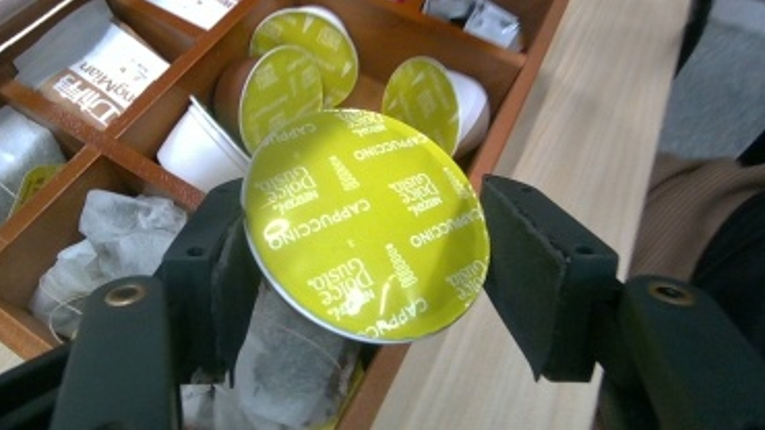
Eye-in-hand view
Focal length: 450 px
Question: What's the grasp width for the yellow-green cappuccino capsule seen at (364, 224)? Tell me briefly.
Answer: About 5.2 centimeters, judging by the image.

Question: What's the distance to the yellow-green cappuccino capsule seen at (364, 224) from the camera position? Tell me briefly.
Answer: 8.7 centimeters, roughly.

